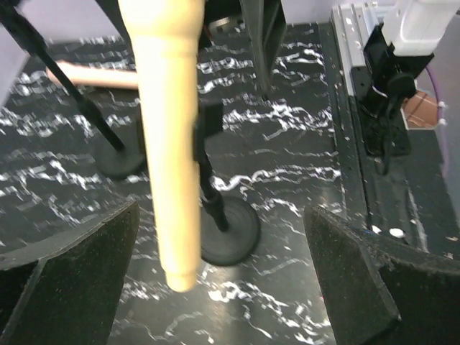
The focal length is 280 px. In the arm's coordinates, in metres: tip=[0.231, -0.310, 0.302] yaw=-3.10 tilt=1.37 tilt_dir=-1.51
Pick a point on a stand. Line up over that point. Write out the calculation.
Stand: at (120, 158)
Going straight down, the gripper lands at: (246, 282)
Error right in the image ≈ -0.216 m
Error up in the image ≈ 0.209 m
Image right, in the arm's axes = (cos(yaw), sin(yaw)) = (cos(-3.10), sin(-3.10)) = (-0.999, -0.042)
Image up, in the arm's axes = (-sin(yaw), cos(yaw)) = (0.042, -0.999)
Move = error right * image right + error up * image up = -0.216 * (-0.999, -0.042) + 0.209 * (0.042, -0.999) = (0.225, -0.200) m
New position = tip + move = (0.231, -0.310) + (0.225, -0.200) = (0.456, -0.510) m
Distance to move = sqrt(0.225^2 + (-0.200)^2) = 0.301 m
Lined up before the move (within 0.02 m)? 0.301 >= 0.02, so no
